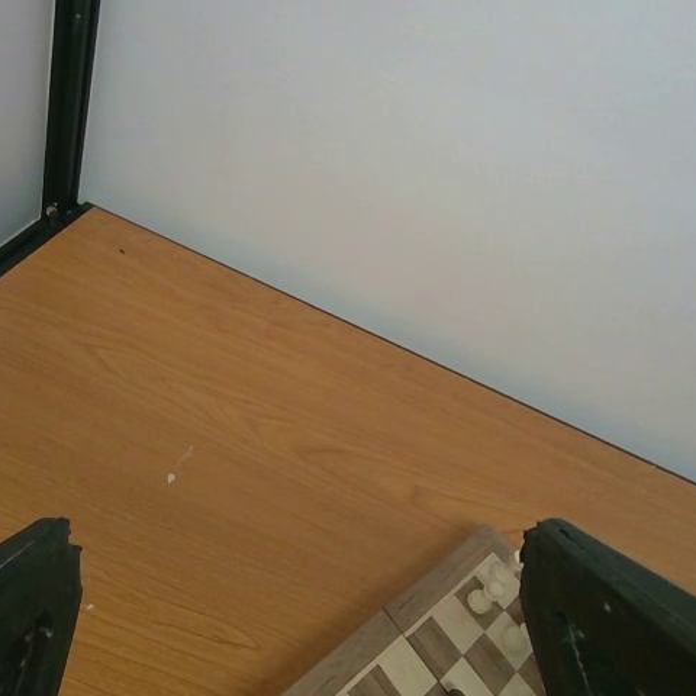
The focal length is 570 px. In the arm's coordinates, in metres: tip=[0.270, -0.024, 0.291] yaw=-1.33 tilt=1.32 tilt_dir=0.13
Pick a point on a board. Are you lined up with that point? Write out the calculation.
Board: pixel (425, 645)
Spot straight below the gripper: below the picture
Gap right in the picture ≈ 0.188 m
Gap up in the picture ≈ 0.107 m
Picture right, in the arm's axes = (cos(yaw), sin(yaw)) = (cos(-1.33), sin(-1.33)) = (0.238, -0.971)
Picture up, in the arm's axes = (-sin(yaw), cos(yaw)) = (0.971, 0.238)
Move = gap right × picture right + gap up × picture up = 0.188 × (0.238, -0.971) + 0.107 × (0.971, 0.238) = (0.149, -0.157) m
New position = tip + move = (0.270, -0.024) + (0.149, -0.157) = (0.419, -0.181) m
Length of the move = √(0.149² + (-0.157)²) = 0.216 m
Lined up (within 0.02 m)? 0.216 ≥ 0.02, so no
